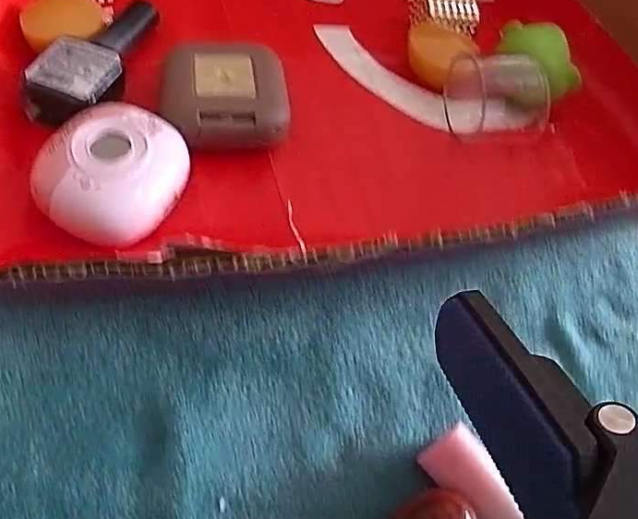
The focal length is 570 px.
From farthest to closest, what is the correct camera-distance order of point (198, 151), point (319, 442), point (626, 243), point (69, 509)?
point (626, 243), point (198, 151), point (319, 442), point (69, 509)

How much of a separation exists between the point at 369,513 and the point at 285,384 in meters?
0.05

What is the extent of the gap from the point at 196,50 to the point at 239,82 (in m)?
0.03

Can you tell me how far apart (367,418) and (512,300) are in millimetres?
74

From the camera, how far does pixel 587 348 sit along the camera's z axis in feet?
0.67

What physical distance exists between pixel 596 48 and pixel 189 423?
0.28m

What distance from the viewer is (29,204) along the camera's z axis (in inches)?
6.93

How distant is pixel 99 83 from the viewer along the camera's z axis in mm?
190

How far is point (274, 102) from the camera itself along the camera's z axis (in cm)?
20.4

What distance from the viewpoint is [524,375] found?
0.09m

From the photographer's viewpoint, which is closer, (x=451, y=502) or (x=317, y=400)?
(x=451, y=502)

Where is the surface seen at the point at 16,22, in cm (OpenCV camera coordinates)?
(-13.2, -10.2, 20.9)

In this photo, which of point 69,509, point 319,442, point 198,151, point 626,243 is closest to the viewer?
point 69,509

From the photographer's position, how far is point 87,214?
0.529 ft

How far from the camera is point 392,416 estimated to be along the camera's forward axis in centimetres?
17.5

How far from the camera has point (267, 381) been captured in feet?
0.56

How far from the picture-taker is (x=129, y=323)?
17.0cm

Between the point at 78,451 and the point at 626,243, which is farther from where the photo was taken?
the point at 626,243

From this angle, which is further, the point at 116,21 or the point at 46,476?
the point at 116,21

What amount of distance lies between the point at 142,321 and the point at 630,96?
0.872 ft

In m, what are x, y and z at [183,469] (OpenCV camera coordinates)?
(-0.035, 0.061, 0.151)

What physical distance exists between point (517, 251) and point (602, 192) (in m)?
0.07

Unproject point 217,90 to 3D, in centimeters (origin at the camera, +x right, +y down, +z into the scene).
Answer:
(-3.7, -6.1, 19.9)
